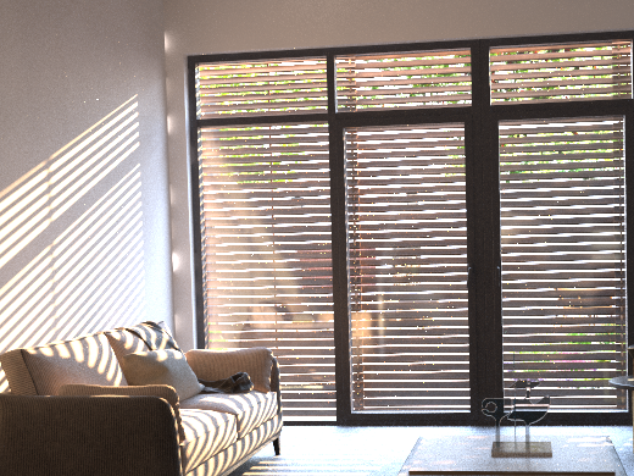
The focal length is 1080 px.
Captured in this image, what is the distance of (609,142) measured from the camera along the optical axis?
26.5 feet

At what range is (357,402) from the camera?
8396mm

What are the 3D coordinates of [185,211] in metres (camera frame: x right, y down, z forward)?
(-1.02, -0.20, 8.50)

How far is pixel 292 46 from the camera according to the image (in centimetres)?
835

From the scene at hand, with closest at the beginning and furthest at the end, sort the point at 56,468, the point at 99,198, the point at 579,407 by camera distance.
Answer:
1. the point at 56,468
2. the point at 99,198
3. the point at 579,407

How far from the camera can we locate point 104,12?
7347mm

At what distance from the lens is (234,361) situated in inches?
276

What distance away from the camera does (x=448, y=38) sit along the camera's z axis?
8.14m

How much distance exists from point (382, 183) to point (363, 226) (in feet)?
1.17

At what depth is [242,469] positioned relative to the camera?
22.0 feet

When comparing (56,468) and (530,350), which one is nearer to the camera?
(56,468)

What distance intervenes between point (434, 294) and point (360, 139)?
133 cm

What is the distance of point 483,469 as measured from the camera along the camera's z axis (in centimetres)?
494

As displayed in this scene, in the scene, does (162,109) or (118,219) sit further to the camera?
(162,109)

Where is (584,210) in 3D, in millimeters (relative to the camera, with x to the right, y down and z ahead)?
(2013, -206, 8087)

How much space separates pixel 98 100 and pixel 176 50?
59.3 inches

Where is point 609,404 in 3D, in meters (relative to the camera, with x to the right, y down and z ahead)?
(2.21, 1.26, 8.03)

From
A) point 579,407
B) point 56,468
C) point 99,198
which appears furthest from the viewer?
point 579,407

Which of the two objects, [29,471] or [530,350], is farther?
[530,350]

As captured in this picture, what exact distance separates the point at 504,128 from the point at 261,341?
98.5 inches

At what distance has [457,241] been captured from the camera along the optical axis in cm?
827

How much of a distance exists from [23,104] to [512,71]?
3770 millimetres

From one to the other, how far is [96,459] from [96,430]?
0.46 feet
